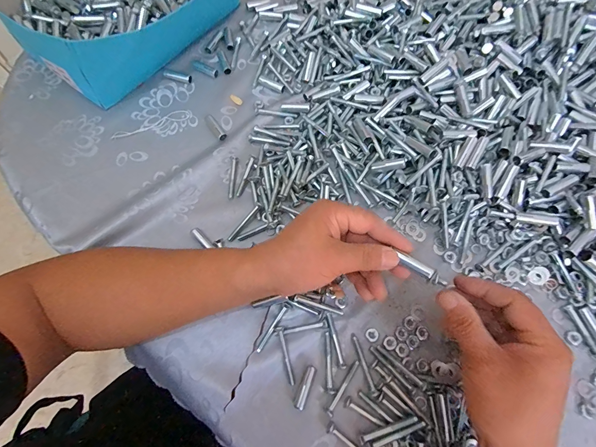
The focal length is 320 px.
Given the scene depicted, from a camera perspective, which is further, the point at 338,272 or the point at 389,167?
the point at 389,167

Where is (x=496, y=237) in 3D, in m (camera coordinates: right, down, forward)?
(0.225, 0.015, 0.358)

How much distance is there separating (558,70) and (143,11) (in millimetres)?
562

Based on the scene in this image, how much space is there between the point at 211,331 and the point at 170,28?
0.39 metres

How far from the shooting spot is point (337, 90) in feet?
1.38

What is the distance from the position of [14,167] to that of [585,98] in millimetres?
740

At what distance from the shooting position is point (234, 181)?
1.292 ft

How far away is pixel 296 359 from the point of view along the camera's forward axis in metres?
0.32

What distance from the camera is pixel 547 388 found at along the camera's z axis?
21.8cm

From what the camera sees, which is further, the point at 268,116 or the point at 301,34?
the point at 301,34

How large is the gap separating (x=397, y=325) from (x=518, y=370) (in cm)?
12.0

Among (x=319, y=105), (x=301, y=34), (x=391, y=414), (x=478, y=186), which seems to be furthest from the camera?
(x=301, y=34)

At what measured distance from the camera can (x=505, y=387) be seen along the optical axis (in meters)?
0.22

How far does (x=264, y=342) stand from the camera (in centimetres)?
32.5

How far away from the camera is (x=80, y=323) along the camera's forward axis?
0.27 metres

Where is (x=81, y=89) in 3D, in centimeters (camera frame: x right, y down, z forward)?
(-28.5, -17.7, 41.6)

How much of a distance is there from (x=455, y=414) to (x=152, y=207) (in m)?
0.39

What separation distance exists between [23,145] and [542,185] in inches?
25.09

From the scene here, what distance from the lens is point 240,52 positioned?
474 mm

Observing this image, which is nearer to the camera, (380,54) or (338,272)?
(338,272)

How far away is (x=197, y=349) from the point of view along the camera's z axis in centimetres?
32.5

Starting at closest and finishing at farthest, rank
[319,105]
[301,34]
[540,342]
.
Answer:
[540,342] < [319,105] < [301,34]

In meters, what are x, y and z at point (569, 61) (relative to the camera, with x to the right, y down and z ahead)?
(0.360, -0.216, 0.420)
